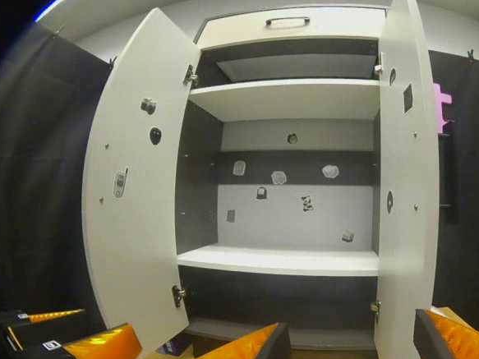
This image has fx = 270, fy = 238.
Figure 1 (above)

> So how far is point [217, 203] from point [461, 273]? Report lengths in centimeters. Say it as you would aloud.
one hundred six centimetres
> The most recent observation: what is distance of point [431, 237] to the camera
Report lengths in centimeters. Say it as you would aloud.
twenty-two centimetres
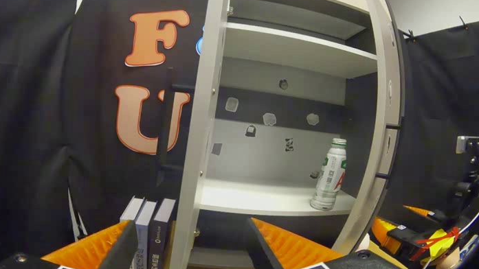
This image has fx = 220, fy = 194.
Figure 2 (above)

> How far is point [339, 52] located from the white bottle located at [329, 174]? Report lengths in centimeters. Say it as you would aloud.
thirty-four centimetres
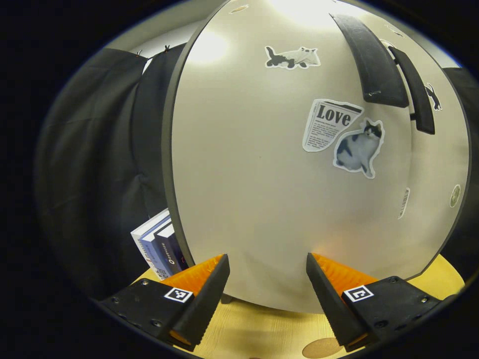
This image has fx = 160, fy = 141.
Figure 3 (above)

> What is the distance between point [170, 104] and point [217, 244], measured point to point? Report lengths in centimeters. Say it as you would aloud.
twenty-one centimetres
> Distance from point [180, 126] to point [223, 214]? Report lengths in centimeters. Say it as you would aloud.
twelve centimetres
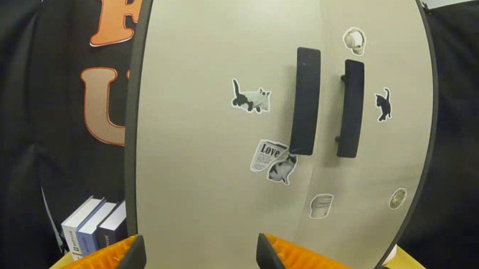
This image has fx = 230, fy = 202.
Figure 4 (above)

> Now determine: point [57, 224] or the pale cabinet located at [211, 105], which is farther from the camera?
point [57, 224]
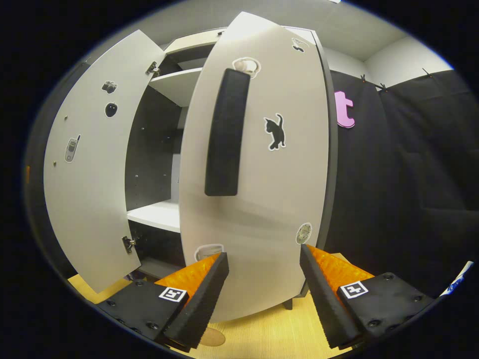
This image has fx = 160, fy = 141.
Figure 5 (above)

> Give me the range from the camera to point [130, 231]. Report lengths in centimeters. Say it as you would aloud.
thirty-six centimetres
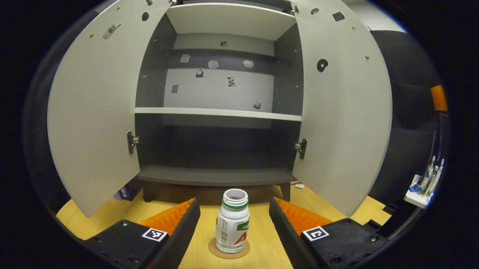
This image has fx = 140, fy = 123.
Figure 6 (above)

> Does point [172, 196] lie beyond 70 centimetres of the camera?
no
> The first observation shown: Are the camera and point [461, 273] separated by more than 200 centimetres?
no
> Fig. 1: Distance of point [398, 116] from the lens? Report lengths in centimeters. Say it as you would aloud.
thirty-six centimetres
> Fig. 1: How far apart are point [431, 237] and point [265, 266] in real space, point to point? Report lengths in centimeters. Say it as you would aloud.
thirty-eight centimetres
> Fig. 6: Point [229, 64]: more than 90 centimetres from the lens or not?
no
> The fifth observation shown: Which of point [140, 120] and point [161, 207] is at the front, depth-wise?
point [140, 120]
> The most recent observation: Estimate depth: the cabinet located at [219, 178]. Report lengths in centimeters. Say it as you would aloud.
thirty-six centimetres
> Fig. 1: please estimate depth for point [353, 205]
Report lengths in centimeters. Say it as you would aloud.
seventy-nine centimetres
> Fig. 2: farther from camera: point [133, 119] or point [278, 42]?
point [133, 119]
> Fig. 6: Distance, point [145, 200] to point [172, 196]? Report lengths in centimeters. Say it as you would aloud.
ten centimetres
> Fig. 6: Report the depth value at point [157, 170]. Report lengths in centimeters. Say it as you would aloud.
thirty-four centimetres
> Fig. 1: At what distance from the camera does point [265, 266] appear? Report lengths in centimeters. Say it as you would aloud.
fifty-three centimetres
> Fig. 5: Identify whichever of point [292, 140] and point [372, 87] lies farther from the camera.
point [372, 87]
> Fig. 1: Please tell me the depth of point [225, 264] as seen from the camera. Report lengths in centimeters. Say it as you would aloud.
fifty-five centimetres
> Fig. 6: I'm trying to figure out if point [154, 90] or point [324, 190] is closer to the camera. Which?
point [324, 190]
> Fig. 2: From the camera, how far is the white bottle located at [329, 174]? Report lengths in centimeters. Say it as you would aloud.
forty-nine centimetres
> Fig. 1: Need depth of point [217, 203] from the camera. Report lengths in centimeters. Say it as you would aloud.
ninety-one centimetres
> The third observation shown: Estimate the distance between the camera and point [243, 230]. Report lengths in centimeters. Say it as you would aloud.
sixteen centimetres
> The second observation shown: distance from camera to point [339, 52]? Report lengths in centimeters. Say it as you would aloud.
fifty centimetres
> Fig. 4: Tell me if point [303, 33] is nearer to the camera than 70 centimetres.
yes
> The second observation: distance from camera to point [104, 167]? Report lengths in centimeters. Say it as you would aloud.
eighty-six centimetres
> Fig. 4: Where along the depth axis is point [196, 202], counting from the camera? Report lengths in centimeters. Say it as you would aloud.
thirty-two centimetres
